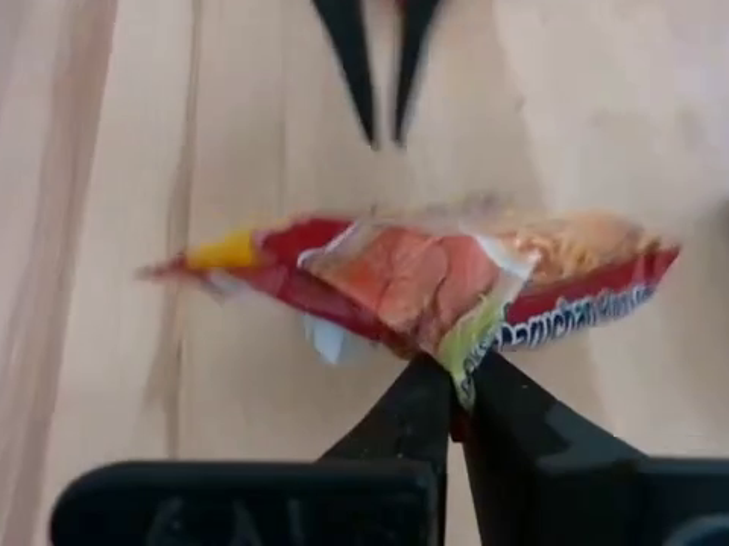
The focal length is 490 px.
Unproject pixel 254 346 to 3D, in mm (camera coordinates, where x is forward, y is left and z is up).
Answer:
(217, 47, -32)

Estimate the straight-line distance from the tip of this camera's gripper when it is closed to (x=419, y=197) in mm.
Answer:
160

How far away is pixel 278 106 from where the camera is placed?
0.895ft

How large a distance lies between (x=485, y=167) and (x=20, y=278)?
228 millimetres

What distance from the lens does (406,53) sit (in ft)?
0.568

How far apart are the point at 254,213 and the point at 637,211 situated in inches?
8.16

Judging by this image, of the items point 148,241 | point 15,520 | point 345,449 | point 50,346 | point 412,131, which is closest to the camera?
point 345,449

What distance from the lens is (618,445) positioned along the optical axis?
6.0 cm

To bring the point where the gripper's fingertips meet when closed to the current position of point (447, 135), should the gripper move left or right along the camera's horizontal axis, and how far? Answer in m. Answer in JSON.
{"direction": "right", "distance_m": 0.029}

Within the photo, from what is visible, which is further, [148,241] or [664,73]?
[664,73]

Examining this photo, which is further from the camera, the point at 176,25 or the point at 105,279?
the point at 176,25

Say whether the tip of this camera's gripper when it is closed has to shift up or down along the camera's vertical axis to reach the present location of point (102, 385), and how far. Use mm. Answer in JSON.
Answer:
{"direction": "down", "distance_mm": 27}

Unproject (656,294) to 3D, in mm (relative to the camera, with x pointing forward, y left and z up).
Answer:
(244, -152, -11)

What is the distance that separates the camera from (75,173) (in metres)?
0.244

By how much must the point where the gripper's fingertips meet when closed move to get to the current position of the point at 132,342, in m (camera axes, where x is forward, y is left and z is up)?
(0.105, 0.115, -0.010)

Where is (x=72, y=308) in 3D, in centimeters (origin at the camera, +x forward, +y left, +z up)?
(21.7, 12.4, -1.5)

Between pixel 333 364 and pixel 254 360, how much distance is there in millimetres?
34

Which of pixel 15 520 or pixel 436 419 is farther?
pixel 15 520

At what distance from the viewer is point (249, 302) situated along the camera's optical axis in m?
0.224

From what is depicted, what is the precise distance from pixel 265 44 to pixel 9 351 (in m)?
0.204

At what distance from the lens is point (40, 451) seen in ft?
0.633

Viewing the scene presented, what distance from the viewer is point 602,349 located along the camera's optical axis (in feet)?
0.752

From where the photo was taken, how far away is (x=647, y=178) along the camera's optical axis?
0.907 feet

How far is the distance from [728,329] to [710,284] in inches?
1.01

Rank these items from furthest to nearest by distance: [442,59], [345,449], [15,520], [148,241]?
[442,59] → [148,241] → [15,520] → [345,449]

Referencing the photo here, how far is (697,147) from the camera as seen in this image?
0.290 meters
